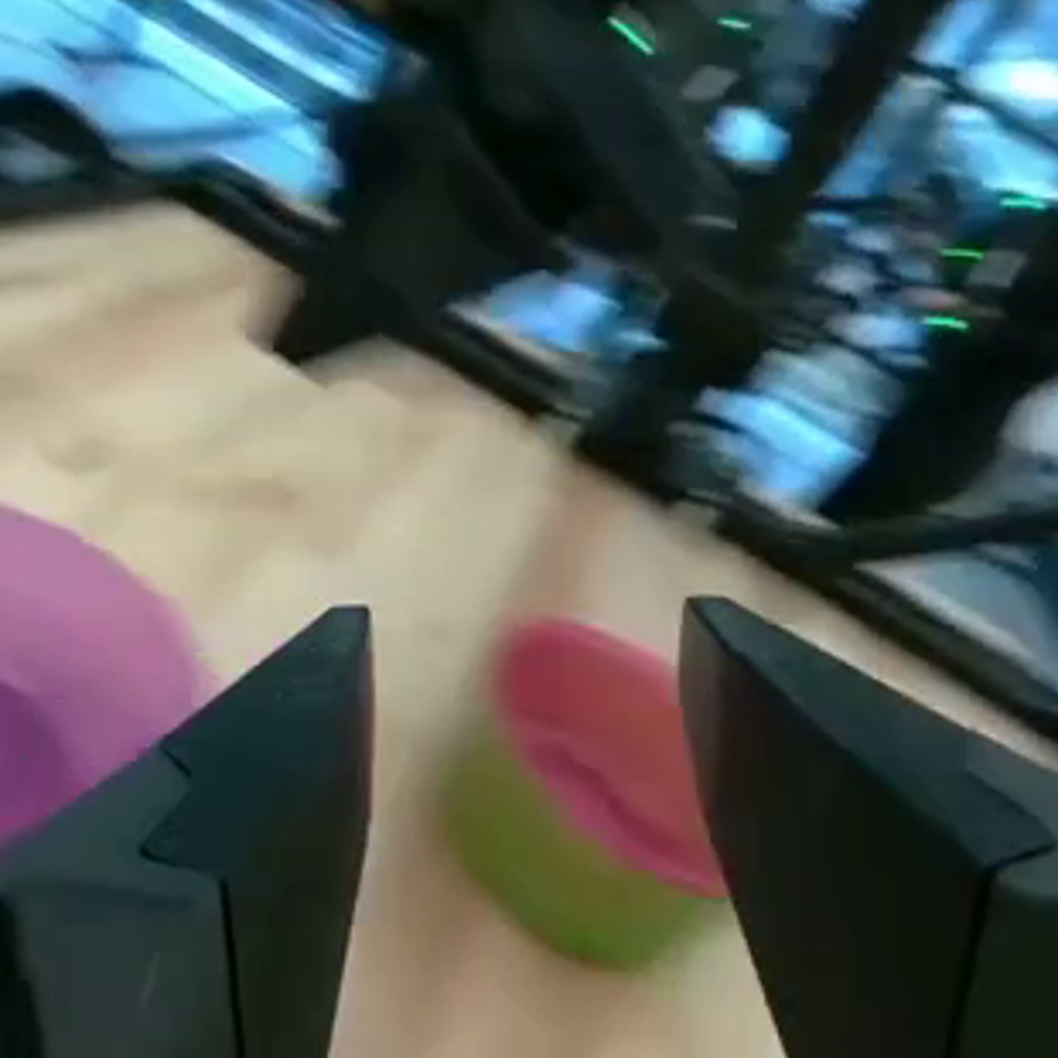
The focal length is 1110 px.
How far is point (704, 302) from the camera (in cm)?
70.2
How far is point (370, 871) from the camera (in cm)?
32.6
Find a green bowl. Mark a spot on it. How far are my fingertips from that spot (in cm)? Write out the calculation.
Where the fingertips would meet: pixel (521, 652), depth ≈ 11.0 cm
Green bowl: pixel (554, 865), depth ≈ 32.8 cm
Forward = object depth - fingertip depth = 32.8 - 11.0 = 21.8 cm
Right of the fingertips ≈ 3.0 cm
Down from the fingertips ≈ 10.2 cm
Total distance = √(forward² + right² + down²) = √(21.8² + 3.0² + 10.2²) = 24.3 cm
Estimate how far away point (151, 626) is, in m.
0.305
